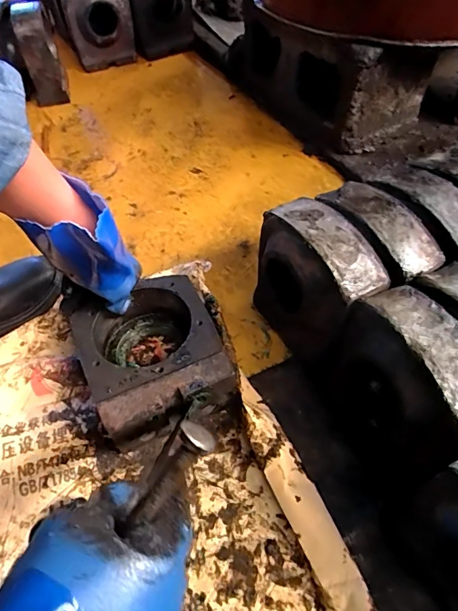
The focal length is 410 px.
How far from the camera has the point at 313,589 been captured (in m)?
0.397

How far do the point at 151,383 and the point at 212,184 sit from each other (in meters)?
0.457

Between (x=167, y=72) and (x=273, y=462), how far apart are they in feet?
3.337

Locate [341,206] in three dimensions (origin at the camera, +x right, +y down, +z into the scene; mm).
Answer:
(126, -111, 463)

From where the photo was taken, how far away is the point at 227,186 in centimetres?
76.6

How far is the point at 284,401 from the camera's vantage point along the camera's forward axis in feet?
1.682

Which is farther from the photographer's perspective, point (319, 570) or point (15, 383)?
point (15, 383)

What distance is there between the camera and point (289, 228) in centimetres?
45.0

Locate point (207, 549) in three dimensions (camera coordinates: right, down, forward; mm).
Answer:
(-22, 246, 419)

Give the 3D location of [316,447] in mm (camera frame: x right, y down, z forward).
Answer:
(103, 166, 487)

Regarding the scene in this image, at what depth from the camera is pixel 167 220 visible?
2.378 feet

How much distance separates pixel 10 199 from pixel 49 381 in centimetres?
24.8

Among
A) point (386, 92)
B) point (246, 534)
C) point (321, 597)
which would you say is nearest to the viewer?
point (321, 597)

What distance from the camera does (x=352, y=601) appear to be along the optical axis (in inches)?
14.48

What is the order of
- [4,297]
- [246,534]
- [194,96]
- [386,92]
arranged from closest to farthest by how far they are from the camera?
1. [246,534]
2. [4,297]
3. [386,92]
4. [194,96]

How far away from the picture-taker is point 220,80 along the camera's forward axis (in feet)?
3.400

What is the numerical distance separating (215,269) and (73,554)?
49.5 centimetres

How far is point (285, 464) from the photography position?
1.410ft

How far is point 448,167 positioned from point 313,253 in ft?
0.722

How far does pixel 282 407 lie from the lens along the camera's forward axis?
0.509 meters

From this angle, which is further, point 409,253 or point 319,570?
point 409,253

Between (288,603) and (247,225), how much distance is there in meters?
0.525

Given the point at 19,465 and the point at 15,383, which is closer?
the point at 19,465
